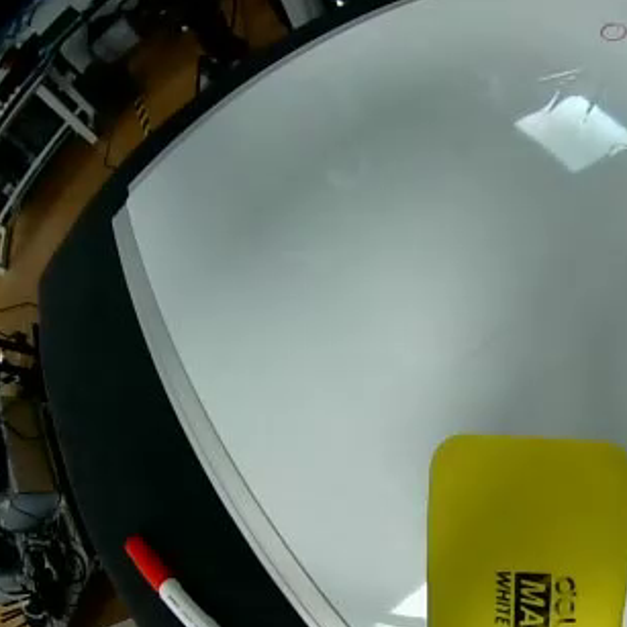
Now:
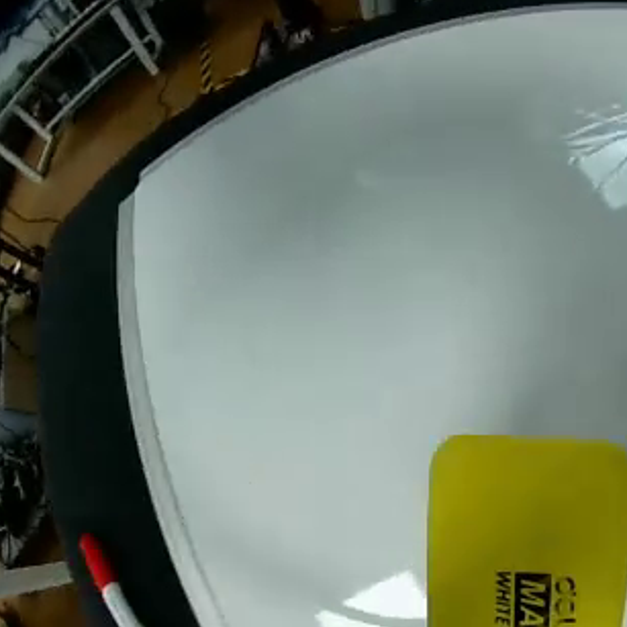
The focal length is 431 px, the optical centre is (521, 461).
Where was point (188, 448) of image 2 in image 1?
[245, 405]
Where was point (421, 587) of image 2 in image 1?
hidden
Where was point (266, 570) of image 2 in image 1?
[353, 505]
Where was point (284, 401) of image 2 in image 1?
[346, 331]
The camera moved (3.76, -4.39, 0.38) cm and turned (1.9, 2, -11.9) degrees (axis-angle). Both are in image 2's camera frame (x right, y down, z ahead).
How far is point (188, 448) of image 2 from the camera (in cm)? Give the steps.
In image 1: (245, 405)
Lens distortion: too large to triangulate
Depth by eye ≈ 17.7 cm
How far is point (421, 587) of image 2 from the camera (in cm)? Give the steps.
In image 1: hidden, so can't triangulate
Depth by eye ≈ 18.4 cm
